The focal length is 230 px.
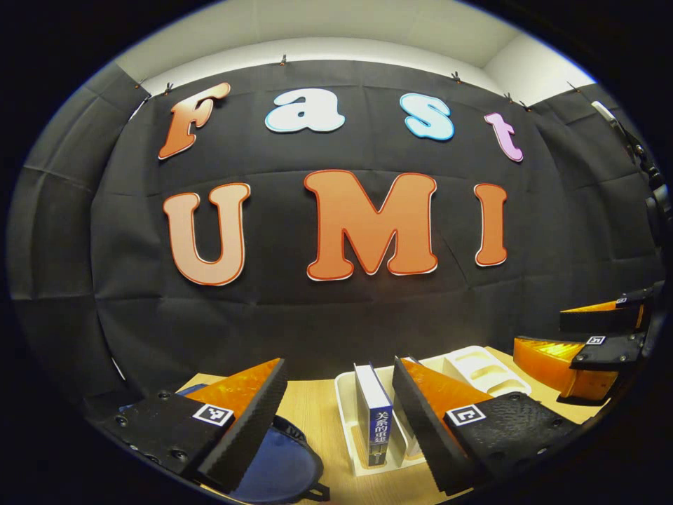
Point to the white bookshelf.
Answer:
(347, 421)

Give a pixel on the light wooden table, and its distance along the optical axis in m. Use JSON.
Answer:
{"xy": [313, 413], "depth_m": 0.454}

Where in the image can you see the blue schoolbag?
(280,466)

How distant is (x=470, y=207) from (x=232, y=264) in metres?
0.733

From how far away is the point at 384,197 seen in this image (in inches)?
22.74

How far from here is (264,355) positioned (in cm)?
60.8

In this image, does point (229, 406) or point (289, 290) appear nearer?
point (229, 406)

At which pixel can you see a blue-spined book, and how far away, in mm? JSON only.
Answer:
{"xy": [375, 424], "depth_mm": 234}

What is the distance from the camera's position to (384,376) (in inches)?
15.98

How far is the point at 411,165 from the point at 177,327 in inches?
37.13

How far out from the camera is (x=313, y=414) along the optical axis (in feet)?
1.467

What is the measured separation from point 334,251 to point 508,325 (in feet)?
2.493

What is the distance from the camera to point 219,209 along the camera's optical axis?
548 millimetres

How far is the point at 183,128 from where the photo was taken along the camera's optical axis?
0.512m

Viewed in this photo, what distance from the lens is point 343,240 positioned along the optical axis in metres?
0.575

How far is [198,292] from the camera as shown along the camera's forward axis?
0.578 m

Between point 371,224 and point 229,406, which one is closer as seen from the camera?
point 229,406

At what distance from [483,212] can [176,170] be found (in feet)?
3.271

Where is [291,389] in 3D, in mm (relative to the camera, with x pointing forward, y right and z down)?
(573, -143, 488)

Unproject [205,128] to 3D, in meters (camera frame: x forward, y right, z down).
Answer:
(0.529, -0.423, -0.457)
